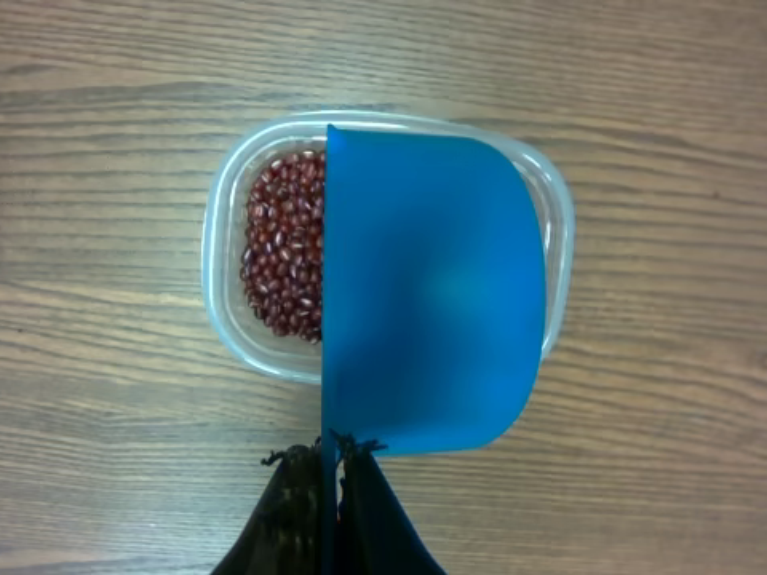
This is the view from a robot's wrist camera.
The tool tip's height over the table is 8.1 in.
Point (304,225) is 2.0 in above the table.
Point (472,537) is 0.0 in above the table.
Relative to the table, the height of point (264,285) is 1.8 in.
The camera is 11.7 in above the table.
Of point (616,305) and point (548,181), point (616,305) is lower.
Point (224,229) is 2.7 in above the table.
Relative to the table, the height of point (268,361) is 2.8 in.
